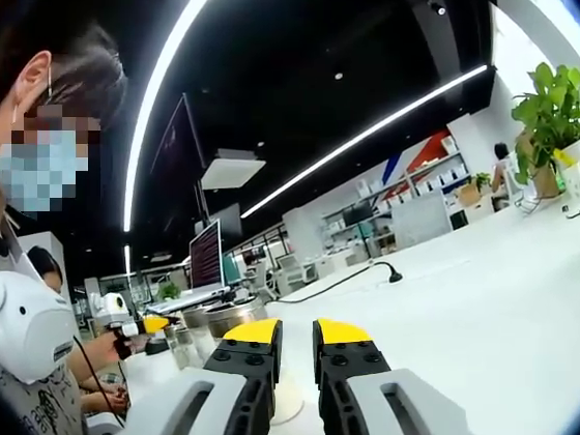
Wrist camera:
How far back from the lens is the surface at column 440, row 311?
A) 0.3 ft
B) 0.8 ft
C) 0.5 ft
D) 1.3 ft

B) 0.8 ft

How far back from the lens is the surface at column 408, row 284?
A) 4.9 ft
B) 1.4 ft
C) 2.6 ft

B) 1.4 ft

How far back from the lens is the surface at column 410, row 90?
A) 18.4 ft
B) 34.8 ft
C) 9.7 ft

C) 9.7 ft

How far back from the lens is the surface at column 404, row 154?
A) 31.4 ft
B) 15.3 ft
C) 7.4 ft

B) 15.3 ft

